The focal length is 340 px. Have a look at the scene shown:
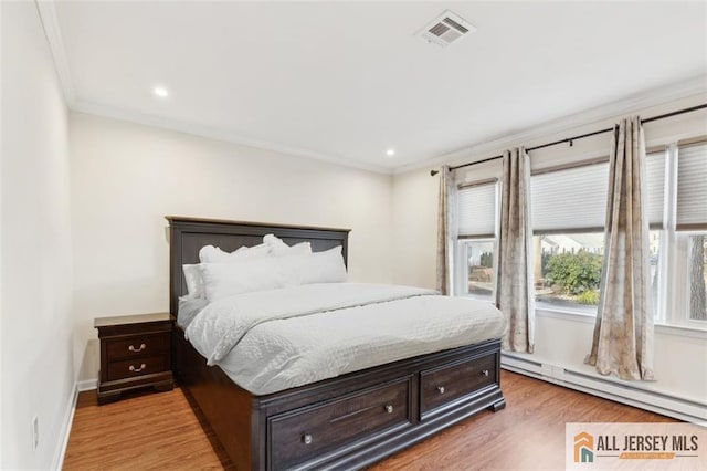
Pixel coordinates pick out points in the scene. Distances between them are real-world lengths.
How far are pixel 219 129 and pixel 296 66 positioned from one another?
5.30 feet

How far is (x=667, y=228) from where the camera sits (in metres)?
2.68

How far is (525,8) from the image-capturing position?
178cm

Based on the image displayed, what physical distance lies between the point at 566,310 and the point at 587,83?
202cm

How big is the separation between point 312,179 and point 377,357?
2.96 metres

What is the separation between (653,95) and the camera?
2.69 meters

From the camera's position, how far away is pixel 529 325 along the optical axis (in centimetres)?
336

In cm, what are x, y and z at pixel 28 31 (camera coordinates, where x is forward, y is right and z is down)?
(153, -146, -92)

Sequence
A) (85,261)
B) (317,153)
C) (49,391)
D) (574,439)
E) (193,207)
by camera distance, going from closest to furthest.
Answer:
(49,391) < (574,439) < (85,261) < (193,207) < (317,153)

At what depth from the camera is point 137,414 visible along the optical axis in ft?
8.38

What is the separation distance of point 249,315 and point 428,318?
1.12m

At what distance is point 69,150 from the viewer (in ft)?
9.43

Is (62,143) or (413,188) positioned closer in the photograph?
(62,143)

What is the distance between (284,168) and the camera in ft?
13.7

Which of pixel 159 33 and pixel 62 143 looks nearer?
pixel 159 33

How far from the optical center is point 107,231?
121 inches

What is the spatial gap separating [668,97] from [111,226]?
4.75 m

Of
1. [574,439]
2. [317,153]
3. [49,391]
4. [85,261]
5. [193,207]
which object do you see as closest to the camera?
[49,391]

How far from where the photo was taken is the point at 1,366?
1089 mm

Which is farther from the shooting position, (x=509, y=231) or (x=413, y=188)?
(x=413, y=188)

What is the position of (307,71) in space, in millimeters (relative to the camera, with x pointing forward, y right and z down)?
(2422, -325, -1164)

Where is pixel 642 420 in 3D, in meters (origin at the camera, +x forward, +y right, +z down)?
(2.54, 2.15, 1.38)

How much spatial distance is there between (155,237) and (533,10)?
3.44 metres
